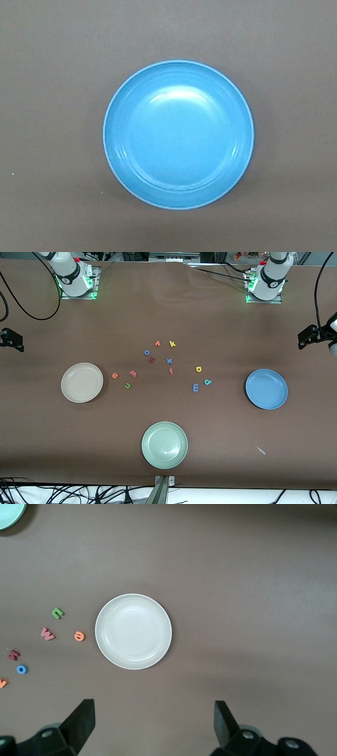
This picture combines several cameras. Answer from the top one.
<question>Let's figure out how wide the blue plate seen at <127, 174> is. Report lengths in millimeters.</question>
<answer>Roughly 198 mm.</answer>
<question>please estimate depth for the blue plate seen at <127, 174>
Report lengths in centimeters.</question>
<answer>55.2 cm.</answer>
